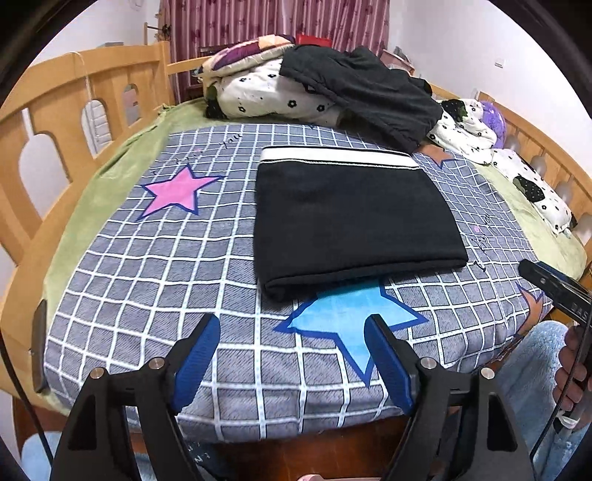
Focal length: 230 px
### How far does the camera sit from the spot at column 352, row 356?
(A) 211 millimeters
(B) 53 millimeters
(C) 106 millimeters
(A) 211 millimeters

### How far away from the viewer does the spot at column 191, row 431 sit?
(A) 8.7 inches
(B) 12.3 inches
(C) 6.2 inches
(C) 6.2 inches

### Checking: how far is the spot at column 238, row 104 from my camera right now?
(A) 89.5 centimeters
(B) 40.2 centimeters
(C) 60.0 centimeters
(C) 60.0 centimeters

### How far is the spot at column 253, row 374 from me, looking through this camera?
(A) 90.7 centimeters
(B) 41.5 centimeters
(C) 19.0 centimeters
(C) 19.0 centimeters

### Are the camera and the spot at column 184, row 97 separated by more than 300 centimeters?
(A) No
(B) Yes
(A) No

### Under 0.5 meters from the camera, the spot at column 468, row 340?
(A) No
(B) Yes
(B) Yes

